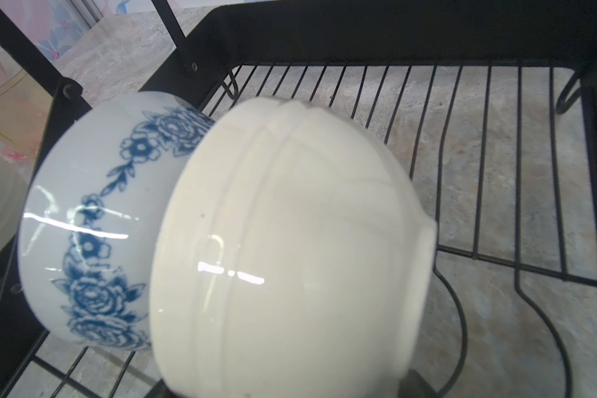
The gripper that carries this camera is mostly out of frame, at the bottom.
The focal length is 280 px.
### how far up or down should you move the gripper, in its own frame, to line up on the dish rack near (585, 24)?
0.112 m up

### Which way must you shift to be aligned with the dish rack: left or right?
right

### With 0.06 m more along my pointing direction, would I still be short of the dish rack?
yes

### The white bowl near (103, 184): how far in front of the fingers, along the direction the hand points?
0.025 m

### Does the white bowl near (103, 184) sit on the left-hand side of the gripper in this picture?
yes

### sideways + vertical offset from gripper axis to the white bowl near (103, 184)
0.058 m left, then 0.058 m up

